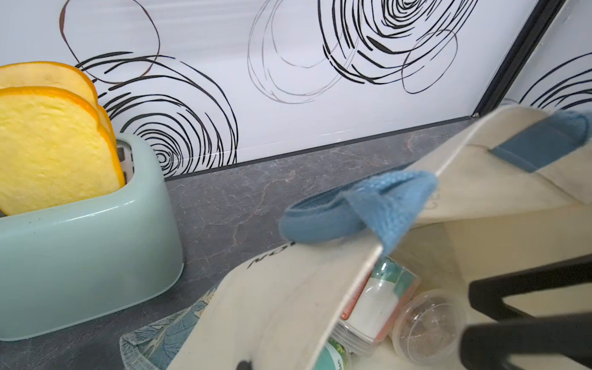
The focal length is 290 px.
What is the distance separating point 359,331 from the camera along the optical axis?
26.6 centimetres

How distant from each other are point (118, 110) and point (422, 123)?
64.1cm

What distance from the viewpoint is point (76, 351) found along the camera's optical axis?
0.959ft

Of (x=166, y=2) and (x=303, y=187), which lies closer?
(x=166, y=2)

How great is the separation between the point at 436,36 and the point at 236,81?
1.278ft

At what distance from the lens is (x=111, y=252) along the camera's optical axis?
264mm

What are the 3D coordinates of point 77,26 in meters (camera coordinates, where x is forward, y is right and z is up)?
(0.364, -0.285, 0.193)

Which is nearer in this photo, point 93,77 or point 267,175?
point 93,77

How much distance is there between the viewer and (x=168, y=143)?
1.667 ft

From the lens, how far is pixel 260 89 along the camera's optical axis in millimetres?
526

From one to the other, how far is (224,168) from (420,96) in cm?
44.9

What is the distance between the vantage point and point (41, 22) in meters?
0.344

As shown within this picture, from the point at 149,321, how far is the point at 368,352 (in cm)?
25.3

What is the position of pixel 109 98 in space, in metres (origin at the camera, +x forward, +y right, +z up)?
(0.428, -0.288, 0.124)

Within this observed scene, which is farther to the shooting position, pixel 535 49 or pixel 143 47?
pixel 535 49

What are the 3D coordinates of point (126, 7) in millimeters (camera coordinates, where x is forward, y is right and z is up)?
(376, -224, 217)

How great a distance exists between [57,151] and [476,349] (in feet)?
1.014

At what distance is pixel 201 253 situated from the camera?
404 mm

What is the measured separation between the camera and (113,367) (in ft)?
0.947

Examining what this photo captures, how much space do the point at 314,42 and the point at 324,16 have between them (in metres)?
0.037

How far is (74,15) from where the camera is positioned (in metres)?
0.355

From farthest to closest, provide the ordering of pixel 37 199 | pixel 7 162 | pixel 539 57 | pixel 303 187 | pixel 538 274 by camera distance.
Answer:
pixel 539 57 → pixel 303 187 → pixel 37 199 → pixel 7 162 → pixel 538 274

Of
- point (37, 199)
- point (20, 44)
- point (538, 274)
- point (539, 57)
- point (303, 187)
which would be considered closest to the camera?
point (538, 274)
